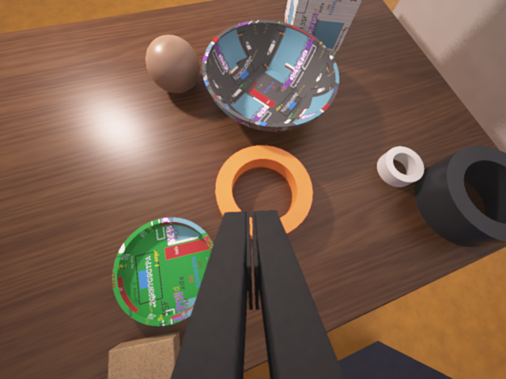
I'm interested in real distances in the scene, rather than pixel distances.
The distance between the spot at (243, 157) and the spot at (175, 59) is 14 cm.
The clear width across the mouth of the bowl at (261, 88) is 16 cm.
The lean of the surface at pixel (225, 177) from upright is 90°.
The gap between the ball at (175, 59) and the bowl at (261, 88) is 1 cm.
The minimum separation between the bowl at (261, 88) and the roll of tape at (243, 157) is 2 cm.
